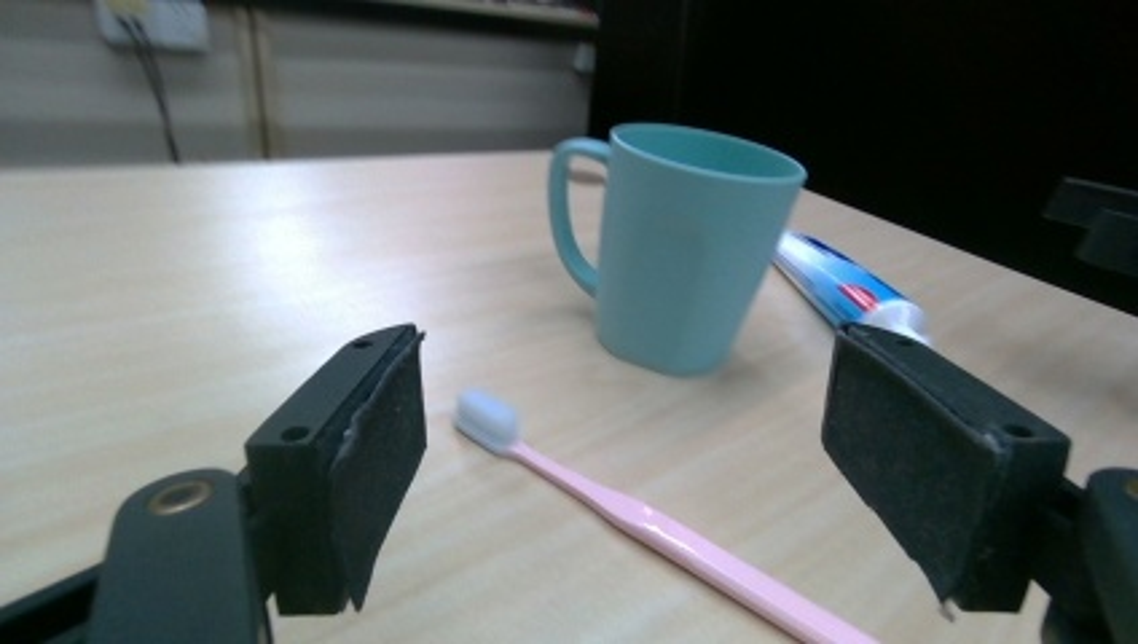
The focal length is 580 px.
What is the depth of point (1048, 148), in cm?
83.0
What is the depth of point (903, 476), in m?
0.079
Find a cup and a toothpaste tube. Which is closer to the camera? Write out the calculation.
Cup: pixel (701, 186), depth ≈ 22.7 cm
Toothpaste tube: pixel (844, 288), depth ≈ 34.1 cm
Compare the depths: 22.7 < 34.1
Closer to the camera: cup
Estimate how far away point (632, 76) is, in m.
1.429
